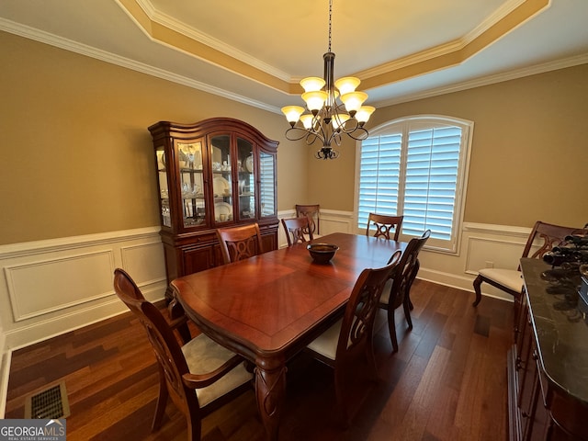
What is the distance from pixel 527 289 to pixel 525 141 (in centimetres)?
218

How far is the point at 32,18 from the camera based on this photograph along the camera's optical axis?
5.70 ft

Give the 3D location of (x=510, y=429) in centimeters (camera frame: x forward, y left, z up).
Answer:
(131, -118, -114)

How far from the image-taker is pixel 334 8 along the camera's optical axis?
6.34ft

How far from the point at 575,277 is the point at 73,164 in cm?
372

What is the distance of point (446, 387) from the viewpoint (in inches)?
64.2

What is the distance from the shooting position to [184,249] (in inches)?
97.7

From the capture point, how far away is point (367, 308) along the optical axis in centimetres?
134

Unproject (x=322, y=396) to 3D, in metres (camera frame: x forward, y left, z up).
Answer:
(1.56, -0.19, -1.14)

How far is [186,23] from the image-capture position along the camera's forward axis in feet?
6.96

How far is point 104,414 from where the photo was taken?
1424mm

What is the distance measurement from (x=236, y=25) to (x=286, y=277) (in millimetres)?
2231

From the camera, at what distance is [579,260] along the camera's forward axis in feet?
4.29

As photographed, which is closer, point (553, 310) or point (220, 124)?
point (553, 310)

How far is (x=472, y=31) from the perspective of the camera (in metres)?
2.18

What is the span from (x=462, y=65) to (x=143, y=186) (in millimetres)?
3483

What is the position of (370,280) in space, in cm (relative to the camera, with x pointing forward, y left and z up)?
(113, -36, -28)

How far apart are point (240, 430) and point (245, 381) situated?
442 millimetres

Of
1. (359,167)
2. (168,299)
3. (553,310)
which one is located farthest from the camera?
(359,167)

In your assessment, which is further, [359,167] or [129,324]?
[359,167]

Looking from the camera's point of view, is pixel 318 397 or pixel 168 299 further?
pixel 168 299

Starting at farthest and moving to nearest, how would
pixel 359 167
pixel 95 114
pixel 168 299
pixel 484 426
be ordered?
1. pixel 359 167
2. pixel 168 299
3. pixel 95 114
4. pixel 484 426

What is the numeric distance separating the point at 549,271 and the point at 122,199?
3.45 meters
